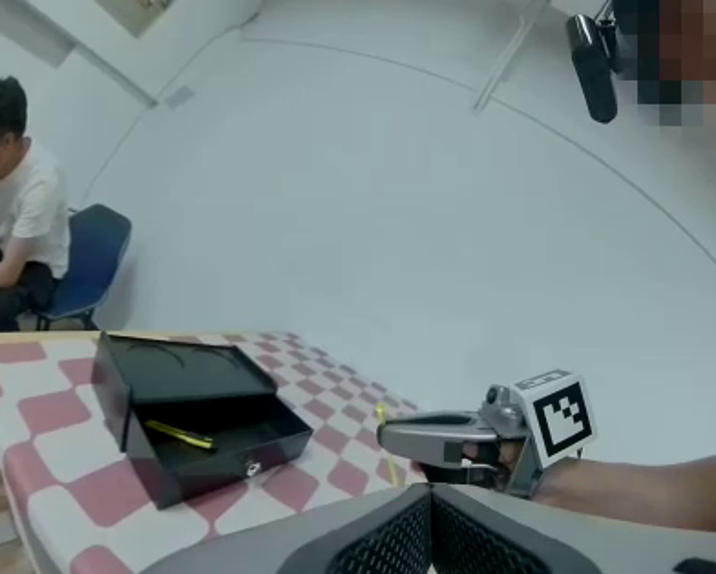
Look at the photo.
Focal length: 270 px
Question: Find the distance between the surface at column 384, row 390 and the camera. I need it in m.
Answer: 0.992 meters

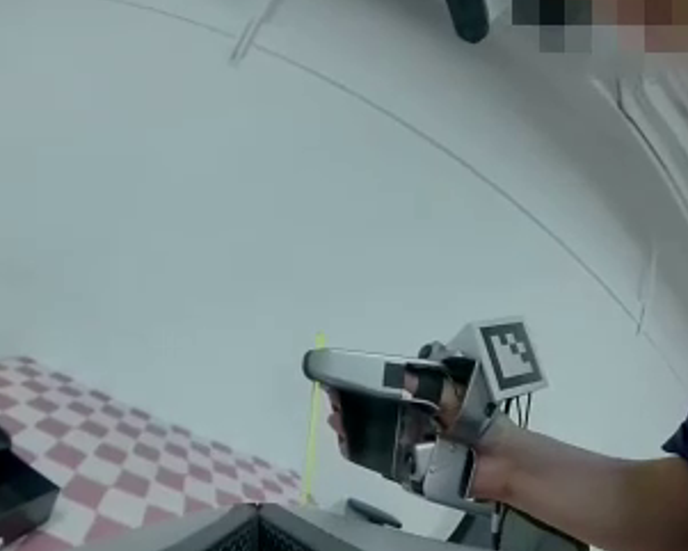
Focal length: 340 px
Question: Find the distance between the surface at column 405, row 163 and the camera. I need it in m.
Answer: 1.358 meters

